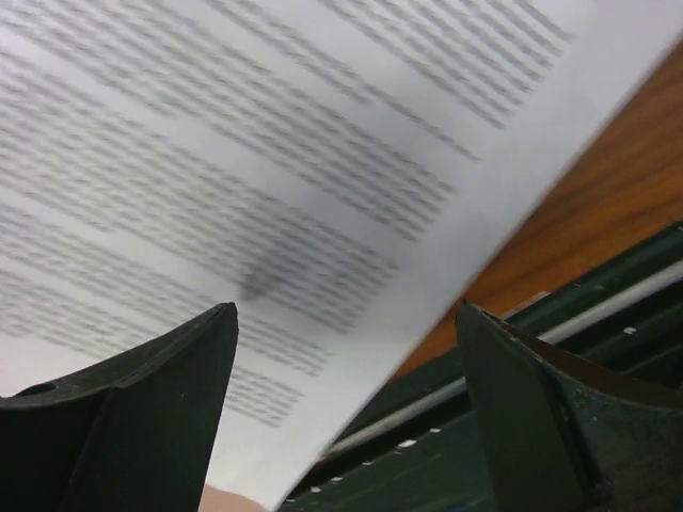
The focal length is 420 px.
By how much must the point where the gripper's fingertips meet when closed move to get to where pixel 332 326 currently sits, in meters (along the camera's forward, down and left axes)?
(0.019, 0.008, 0.006)

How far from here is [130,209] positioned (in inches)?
5.55

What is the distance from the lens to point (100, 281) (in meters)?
0.153

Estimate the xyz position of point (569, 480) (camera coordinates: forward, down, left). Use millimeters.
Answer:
(75, 39, -39)

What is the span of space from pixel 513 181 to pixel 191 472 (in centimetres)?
13.2

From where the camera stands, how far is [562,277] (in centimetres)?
16.4

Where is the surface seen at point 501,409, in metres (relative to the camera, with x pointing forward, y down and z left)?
(0.108, 0.038, -0.039)

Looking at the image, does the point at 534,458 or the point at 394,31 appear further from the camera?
the point at 394,31

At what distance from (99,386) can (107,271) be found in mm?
90

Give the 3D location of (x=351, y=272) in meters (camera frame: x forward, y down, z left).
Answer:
(0.157, 0.004, -0.001)

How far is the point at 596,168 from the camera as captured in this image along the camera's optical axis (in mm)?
144

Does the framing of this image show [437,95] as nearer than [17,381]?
Yes

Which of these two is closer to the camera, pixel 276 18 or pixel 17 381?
pixel 276 18

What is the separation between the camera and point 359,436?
20.0cm

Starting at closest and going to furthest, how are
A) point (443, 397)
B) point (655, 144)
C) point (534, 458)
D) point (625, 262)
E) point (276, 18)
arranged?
point (534, 458), point (276, 18), point (655, 144), point (625, 262), point (443, 397)

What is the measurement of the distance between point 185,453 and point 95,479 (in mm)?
37

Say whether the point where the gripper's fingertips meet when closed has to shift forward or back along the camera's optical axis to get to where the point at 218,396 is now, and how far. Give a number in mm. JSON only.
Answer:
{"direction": "back", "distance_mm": 22}

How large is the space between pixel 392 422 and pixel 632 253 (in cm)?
12.4

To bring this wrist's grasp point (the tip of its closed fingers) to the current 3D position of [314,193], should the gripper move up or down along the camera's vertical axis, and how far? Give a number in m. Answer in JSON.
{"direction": "up", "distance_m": 0.041}

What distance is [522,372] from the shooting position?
0.095 metres

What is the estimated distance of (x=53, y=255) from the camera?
0.147 m

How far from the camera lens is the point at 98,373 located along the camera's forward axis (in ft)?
0.276

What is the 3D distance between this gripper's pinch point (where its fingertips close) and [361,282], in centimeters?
1.6

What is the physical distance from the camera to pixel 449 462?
0.208 metres

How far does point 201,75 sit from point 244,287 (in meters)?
0.074

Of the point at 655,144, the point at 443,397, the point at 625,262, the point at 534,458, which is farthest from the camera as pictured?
the point at 443,397

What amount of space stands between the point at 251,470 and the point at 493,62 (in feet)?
0.670
